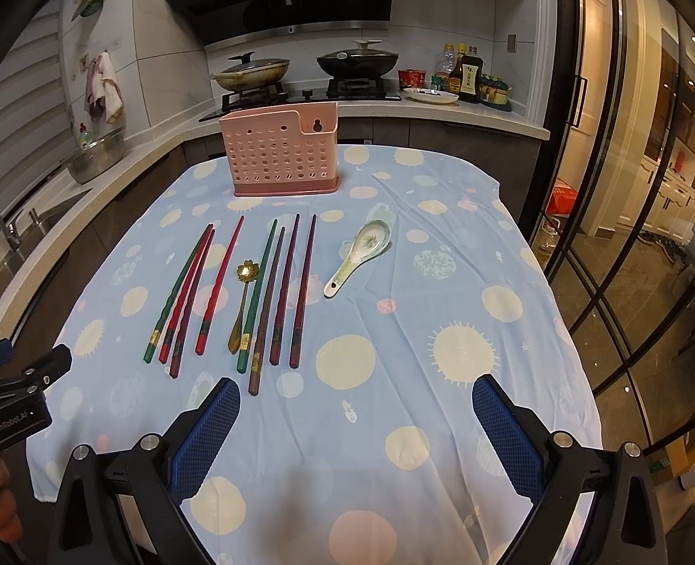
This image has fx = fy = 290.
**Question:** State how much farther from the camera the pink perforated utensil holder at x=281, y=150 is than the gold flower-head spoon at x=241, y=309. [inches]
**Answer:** 4.7 inches.

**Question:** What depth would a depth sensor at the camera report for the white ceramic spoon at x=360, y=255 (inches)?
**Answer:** 13.4 inches.

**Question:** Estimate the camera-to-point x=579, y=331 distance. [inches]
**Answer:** 44.7 inches.

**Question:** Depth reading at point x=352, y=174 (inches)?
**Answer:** 20.2 inches.

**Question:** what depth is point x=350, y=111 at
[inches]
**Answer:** 31.5 inches.

